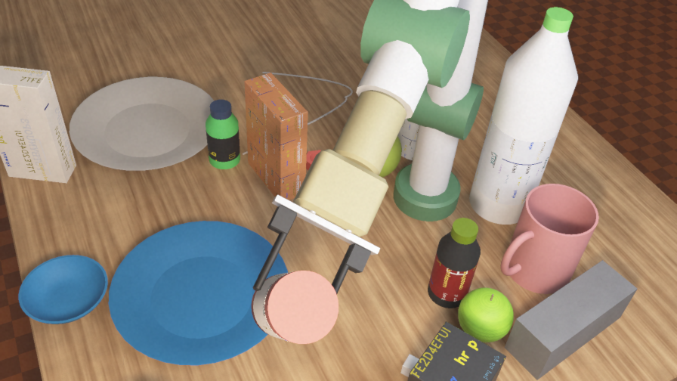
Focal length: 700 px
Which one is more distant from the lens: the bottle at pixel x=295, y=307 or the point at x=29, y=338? the point at x=29, y=338
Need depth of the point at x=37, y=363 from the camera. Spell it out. one hundred fifty-four centimetres
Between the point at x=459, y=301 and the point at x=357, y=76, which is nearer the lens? the point at x=459, y=301
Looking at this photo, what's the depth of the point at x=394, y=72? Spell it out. fifty-nine centimetres
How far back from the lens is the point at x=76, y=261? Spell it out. eighty-seven centimetres
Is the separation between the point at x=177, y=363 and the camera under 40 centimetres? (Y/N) N
